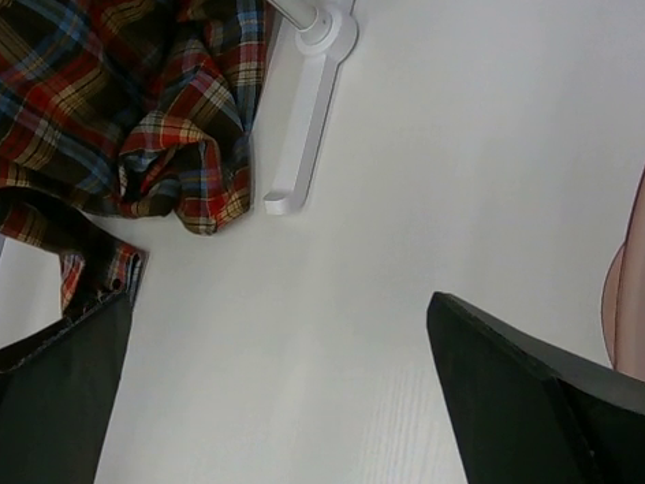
Give the depth of the spot at pixel (x=289, y=282) relative to the camera. Answer: 49.7cm.
what depth is the spot at pixel (x=569, y=265) at Answer: 37.7cm.
I need to know which of the spot at pixel (x=444, y=321) and the spot at pixel (x=485, y=19) is farther from the camera. Answer: The spot at pixel (x=485, y=19).
What distance separates the spot at pixel (x=431, y=134) from the spot at pixel (x=444, y=321)? Answer: 34.3cm.
So how far away from us is the spot at pixel (x=556, y=235) in this picture? Answer: 38.6cm.
Camera-wise, the spot at pixel (x=633, y=245) or the spot at pixel (x=431, y=134), which is closer? Answer: The spot at pixel (x=633, y=245).
